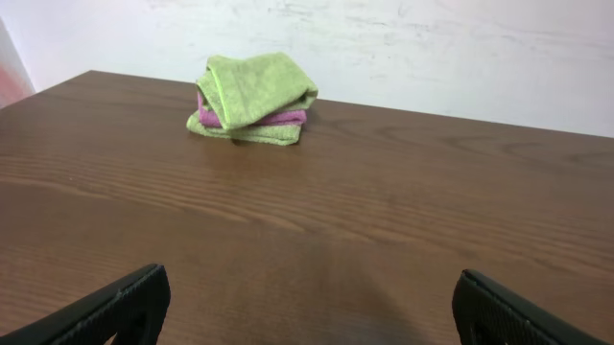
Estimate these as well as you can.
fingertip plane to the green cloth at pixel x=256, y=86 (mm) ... 386
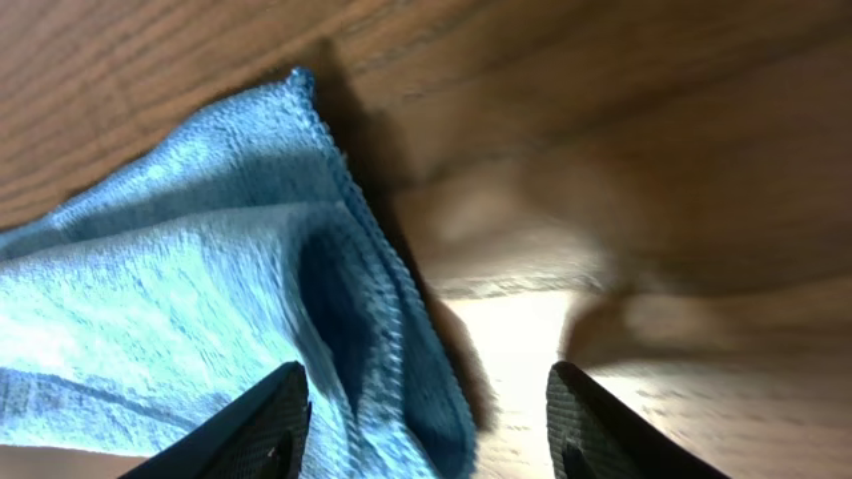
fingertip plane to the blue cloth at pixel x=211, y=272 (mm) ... 22
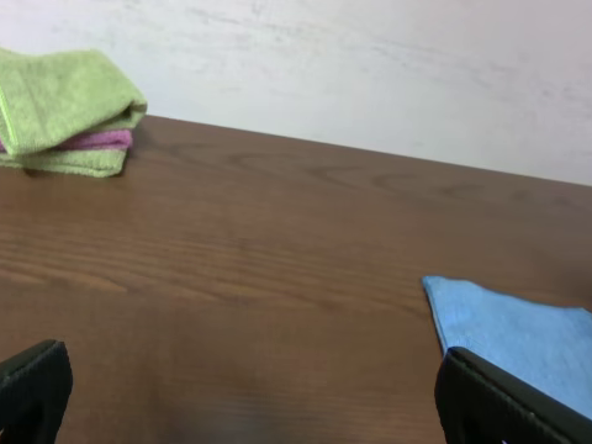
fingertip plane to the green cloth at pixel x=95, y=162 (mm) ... 345
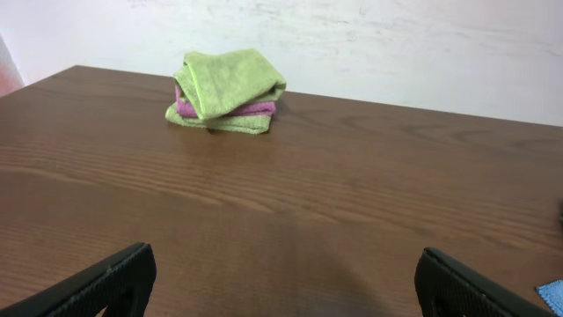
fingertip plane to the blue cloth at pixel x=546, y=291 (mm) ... 120
